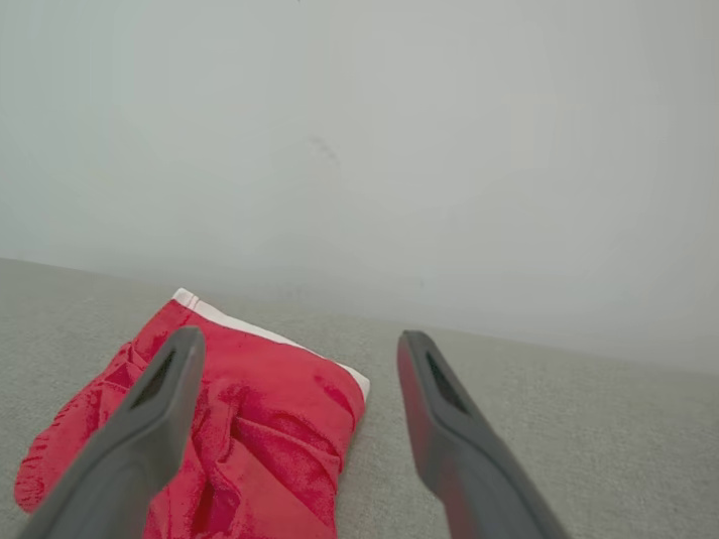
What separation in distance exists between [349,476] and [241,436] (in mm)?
63

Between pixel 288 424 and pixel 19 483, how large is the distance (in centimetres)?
13.1

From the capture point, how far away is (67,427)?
230mm

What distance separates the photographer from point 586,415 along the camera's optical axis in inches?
12.22

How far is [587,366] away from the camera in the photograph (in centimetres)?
35.2

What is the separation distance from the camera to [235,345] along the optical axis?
289mm

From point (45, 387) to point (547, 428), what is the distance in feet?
1.054

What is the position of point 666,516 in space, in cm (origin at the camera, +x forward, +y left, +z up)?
(25.5, -14.9, -12.1)

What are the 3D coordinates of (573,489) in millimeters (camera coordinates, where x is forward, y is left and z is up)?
(266, -109, -113)

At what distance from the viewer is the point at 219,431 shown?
23.5cm

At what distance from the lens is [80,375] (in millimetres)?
326

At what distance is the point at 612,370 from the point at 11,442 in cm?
38.6

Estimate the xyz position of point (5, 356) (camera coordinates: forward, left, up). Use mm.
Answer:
(345, 266, -66)

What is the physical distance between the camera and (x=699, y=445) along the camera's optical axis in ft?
0.969

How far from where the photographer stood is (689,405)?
32.2cm

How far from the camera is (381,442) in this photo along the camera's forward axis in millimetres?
284
